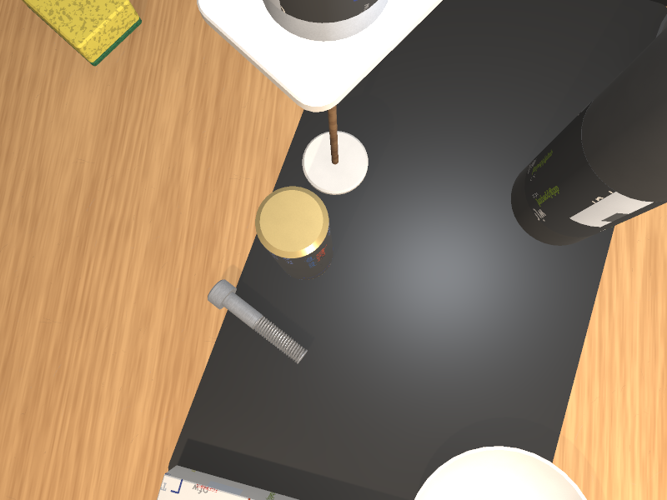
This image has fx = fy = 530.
| the can located at 296,232 camera range | 37.1 cm |
| lens-to-bolt located at 253,318 distance | 47.4 cm |
| depth of the spot at 659,212 | 50.4 cm |
| the spot at 554,477 depth estimate | 44.2 cm |
| the spot at 27,331 vs the spot at 584,215 farther | The spot at 27,331 |
